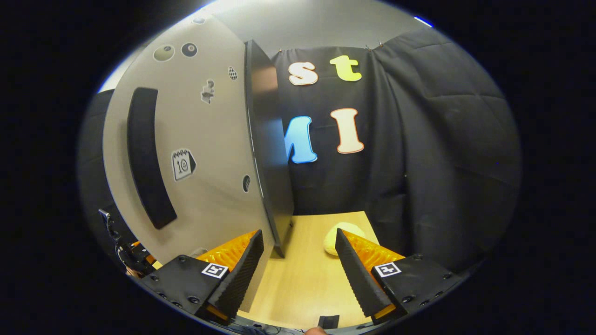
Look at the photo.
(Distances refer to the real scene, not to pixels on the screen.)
Straight-line distance, the spot at pixel column 356, row 141 to the spot at pixel column 294, row 95: 18.0 inches.
Checking the spot at pixel column 356, row 141 against the spot at pixel column 255, row 186, the one with less depth is the spot at pixel column 255, row 186.
From the lens, the spot at pixel column 294, row 95 is about 29.3 inches away.
